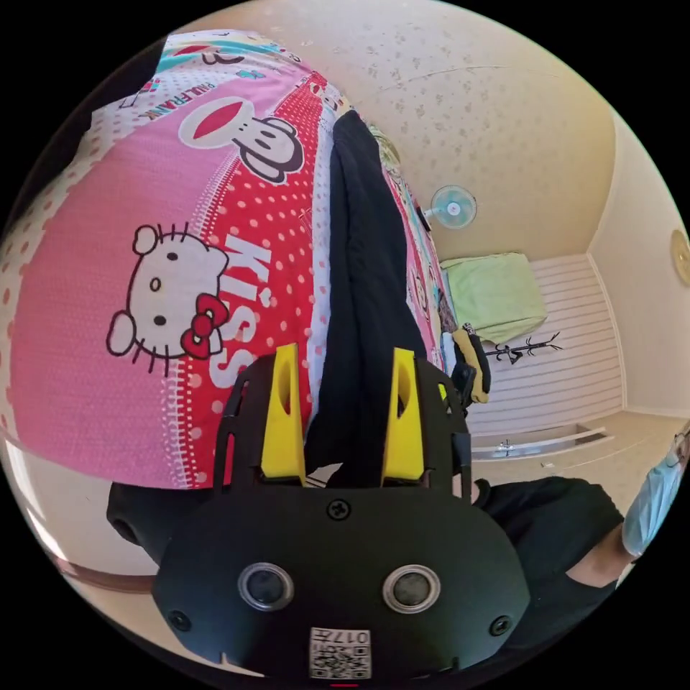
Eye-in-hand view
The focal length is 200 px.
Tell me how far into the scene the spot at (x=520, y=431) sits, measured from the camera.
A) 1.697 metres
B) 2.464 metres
A

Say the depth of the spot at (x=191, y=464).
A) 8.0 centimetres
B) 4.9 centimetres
A

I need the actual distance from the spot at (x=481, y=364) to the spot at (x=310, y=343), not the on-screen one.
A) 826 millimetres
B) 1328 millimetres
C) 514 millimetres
A

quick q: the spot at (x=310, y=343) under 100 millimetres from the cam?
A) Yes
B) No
B

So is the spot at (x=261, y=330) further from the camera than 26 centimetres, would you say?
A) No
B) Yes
A

